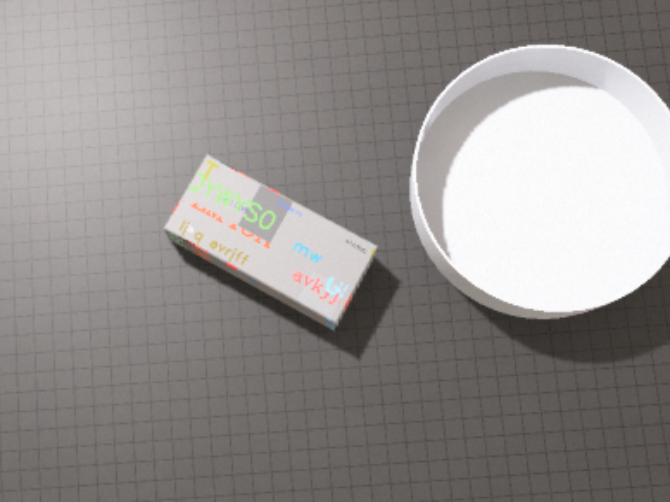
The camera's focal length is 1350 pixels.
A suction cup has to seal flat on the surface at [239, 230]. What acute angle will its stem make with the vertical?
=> 0°.
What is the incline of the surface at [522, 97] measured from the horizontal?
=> 0°.
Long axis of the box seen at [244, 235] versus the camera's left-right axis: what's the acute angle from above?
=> 29°.
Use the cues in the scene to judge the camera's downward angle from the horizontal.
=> 80°.
